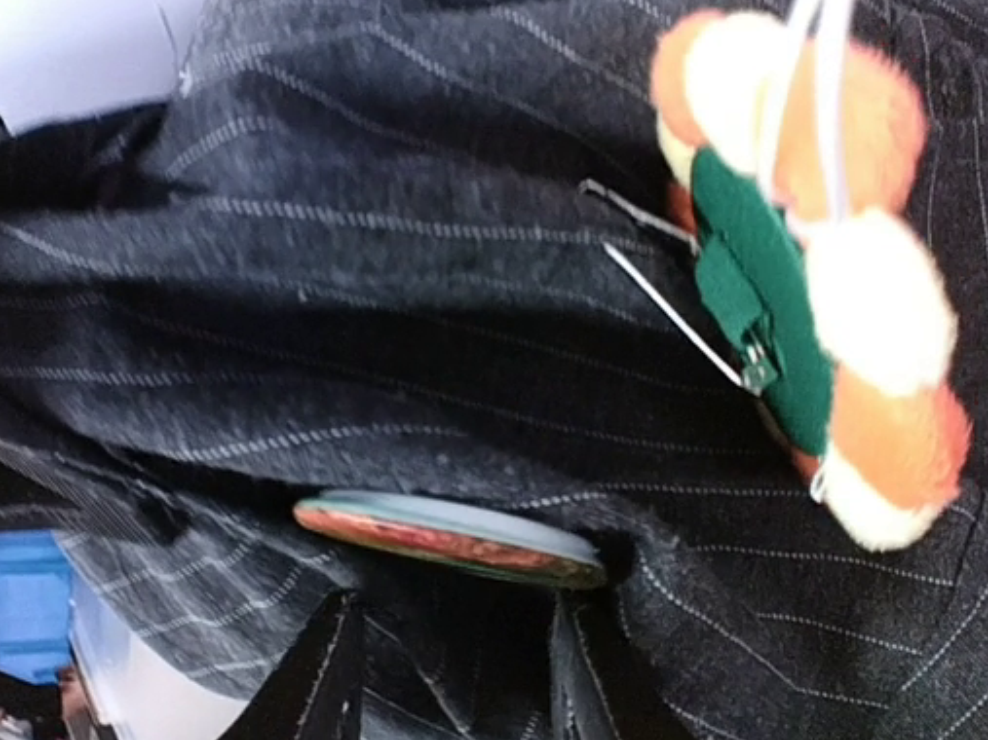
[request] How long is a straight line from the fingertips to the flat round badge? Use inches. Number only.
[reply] 0.9
